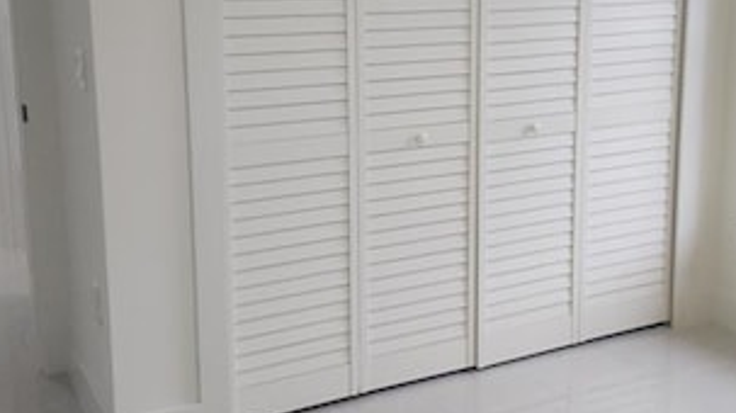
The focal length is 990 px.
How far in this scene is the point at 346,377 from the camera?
3139mm

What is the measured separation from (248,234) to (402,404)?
0.74 metres

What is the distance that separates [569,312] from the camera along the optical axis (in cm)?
348

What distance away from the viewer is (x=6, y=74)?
425cm

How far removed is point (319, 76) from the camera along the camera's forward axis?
9.39 feet

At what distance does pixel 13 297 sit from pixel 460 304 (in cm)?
194

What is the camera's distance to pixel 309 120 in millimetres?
2882

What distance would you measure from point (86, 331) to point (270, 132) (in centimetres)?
87

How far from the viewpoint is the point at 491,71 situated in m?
3.10

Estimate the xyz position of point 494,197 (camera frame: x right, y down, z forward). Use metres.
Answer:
(0.41, -0.03, 3.22)

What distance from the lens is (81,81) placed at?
278 centimetres

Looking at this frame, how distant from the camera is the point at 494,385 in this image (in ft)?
10.7

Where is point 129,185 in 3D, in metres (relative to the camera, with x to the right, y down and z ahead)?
(-0.62, -0.06, 2.71)

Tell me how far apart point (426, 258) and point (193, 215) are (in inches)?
30.7

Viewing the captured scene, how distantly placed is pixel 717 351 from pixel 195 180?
1.94 metres

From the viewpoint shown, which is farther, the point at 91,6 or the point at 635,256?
the point at 635,256

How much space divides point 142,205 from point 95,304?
39cm

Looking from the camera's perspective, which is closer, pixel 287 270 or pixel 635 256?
pixel 287 270

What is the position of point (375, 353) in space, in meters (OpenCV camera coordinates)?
(0.03, 0.46, 3.17)

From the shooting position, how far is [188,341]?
2.88 m

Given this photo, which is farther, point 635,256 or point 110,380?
point 635,256
